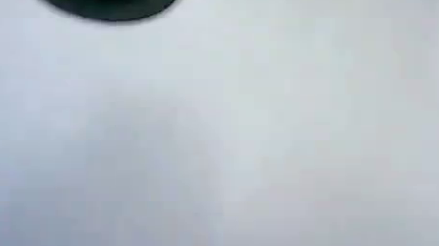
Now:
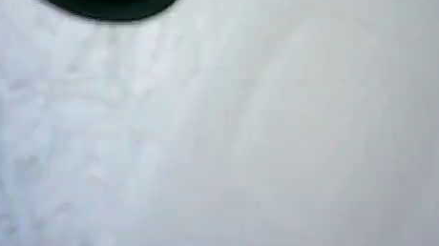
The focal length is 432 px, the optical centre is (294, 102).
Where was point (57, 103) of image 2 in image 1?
[73, 161]
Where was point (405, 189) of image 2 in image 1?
out of view
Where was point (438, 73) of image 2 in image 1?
out of view
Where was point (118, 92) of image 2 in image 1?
[150, 154]
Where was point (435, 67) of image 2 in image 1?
out of view
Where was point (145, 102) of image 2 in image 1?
[185, 168]
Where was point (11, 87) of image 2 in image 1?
[12, 140]
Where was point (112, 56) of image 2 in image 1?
[138, 112]
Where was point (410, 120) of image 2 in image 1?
out of view
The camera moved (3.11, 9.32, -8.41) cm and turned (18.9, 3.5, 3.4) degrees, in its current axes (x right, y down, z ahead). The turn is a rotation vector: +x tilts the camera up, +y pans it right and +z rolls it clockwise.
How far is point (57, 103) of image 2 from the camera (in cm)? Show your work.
Same point in image 1: (73, 161)
Lens distortion: small
Corrected for the turn = (73, 161) rotated by (-18.9, -3.5, -3.4) degrees = (19, 341)
Parallax in y = 341 - 103 = 238 px
Pixels from centre = 341 - 102 = 239 px
Depth = (focal length * move down - pixels from centre * move ahead) / parallax = (432 * 9.32 - 239 * (-8.41)) / 238 = (4026.24 - (-2009.99)) / 238 = 6036.23 / 238 = 25.4 cm
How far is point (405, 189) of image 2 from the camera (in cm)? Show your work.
Same point in image 1: out of view, so can't triangulate
Estimated depth ~ 26.7 cm
